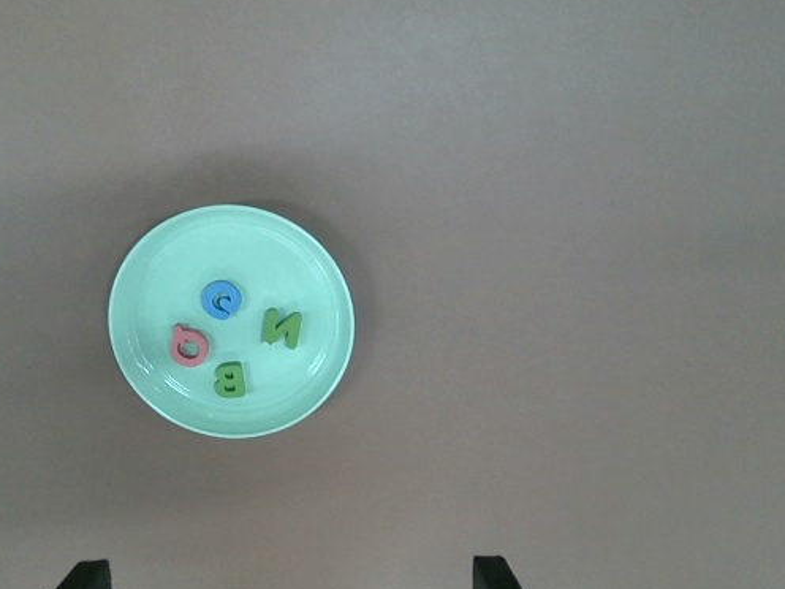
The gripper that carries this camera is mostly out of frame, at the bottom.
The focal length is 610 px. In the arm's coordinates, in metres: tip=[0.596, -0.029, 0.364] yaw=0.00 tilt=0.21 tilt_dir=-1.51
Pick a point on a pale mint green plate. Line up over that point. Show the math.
Pale mint green plate: pixel (282, 271)
Going straight down, the gripper lands at: (309, 276)
Error right in the picture ≈ -0.022 m
Error up in the picture ≈ 0.005 m
Picture right, in the arm's axes = (cos(yaw), sin(yaw)) = (cos(0.00), sin(0.00)) = (1.000, 0.000)
Picture up, in the arm's axes = (-sin(yaw), cos(yaw)) = (0.000, 1.000)
Move = error right * picture right + error up * picture up = -0.022 * (1.000, 0.000) + 0.005 * (0.000, 1.000) = (-0.022, 0.005) m
Goal = tip + move = (0.596, -0.029) + (-0.022, 0.005) = (0.574, -0.024) m
Length of the move = sqrt((-0.022)^2 + 0.005^2) = 0.023 m
Lined up before the move (within 0.02 m)? 0.023 >= 0.02, so no
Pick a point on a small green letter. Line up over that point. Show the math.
Small green letter: pixel (277, 328)
Going straight down, the gripper lands at: (309, 276)
Error right in the picture ≈ -0.028 m
Error up in the picture ≈ -0.042 m
Picture right, in the arm's axes = (cos(yaw), sin(yaw)) = (cos(0.00), sin(0.00)) = (1.000, 0.000)
Picture up, in the arm's axes = (-sin(yaw), cos(yaw)) = (0.000, 1.000)
Move = error right * picture right + error up * picture up = -0.028 * (1.000, 0.000) + (-0.042) * (0.000, 1.000) = (-0.028, -0.042) m
Goal = tip + move = (0.596, -0.029) + (-0.028, -0.042) = (0.568, -0.071) m
Length of the move = sqrt((-0.028)^2 + (-0.042)^2) = 0.050 m
Lined up before the move (within 0.02 m)? 0.050 >= 0.02, so no
